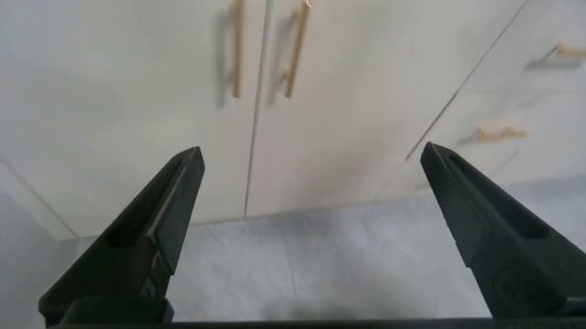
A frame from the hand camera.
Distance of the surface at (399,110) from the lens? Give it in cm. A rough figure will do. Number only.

62

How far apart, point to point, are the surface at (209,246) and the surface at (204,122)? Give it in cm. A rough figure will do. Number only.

46

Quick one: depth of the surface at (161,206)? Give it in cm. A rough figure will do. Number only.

9

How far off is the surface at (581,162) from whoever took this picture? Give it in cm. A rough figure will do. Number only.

125

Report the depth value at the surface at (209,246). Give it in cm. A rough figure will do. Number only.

85

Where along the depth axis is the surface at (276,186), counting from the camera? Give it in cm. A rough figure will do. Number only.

74

